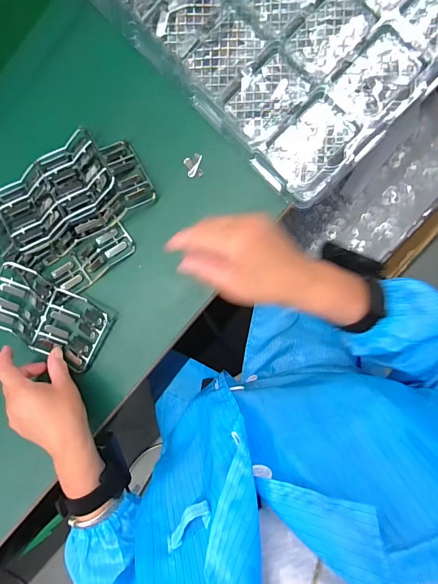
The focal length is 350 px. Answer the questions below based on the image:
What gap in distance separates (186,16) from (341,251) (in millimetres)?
332

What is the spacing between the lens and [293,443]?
269mm

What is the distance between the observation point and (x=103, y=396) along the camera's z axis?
459 mm

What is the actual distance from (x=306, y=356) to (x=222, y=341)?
0.209 metres

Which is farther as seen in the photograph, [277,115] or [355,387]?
[277,115]

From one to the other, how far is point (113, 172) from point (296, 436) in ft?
1.190

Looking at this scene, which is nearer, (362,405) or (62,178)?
(362,405)

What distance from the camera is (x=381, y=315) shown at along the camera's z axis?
339 millimetres

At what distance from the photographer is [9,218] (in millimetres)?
452

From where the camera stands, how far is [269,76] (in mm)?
412

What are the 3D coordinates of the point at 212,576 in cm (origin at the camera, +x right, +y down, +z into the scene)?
(-0.4, 16.6, 20.4)

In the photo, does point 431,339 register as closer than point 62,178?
Yes

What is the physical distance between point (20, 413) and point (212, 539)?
0.284 metres

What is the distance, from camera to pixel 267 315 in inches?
24.19

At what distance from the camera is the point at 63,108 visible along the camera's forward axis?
49.1 cm

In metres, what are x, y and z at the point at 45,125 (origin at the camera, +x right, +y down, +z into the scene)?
(-0.244, -0.235, 0.494)

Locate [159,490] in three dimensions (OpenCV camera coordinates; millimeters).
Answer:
(-54, 181, 319)

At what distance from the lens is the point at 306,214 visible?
86.5cm

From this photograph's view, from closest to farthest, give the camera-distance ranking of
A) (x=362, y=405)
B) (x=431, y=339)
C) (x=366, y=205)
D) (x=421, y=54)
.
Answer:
(x=362, y=405) < (x=431, y=339) < (x=421, y=54) < (x=366, y=205)

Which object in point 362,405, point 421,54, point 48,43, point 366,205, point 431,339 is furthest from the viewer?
point 366,205

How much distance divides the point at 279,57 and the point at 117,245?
0.294 m

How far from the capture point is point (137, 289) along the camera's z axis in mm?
451

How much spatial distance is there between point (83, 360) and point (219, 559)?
30.8cm
